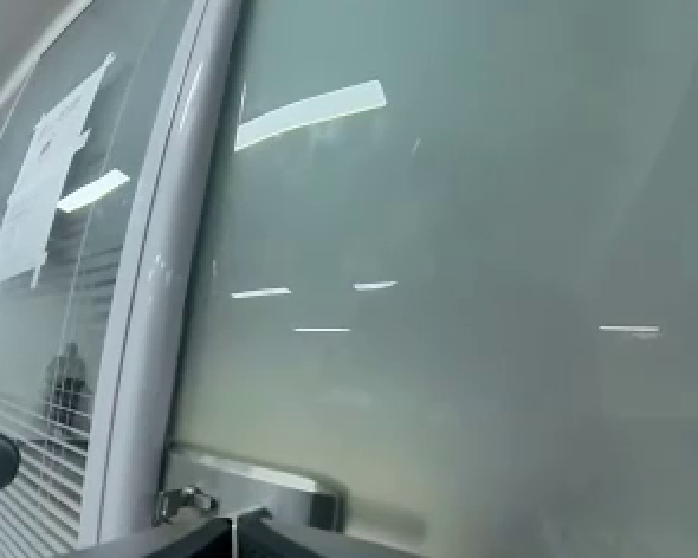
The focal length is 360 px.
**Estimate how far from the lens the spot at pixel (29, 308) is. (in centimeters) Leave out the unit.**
43.8

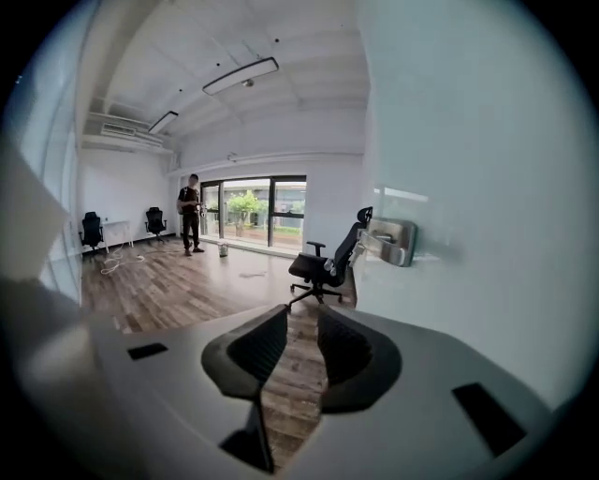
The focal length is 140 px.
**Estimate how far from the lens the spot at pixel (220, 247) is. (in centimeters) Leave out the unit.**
296.8

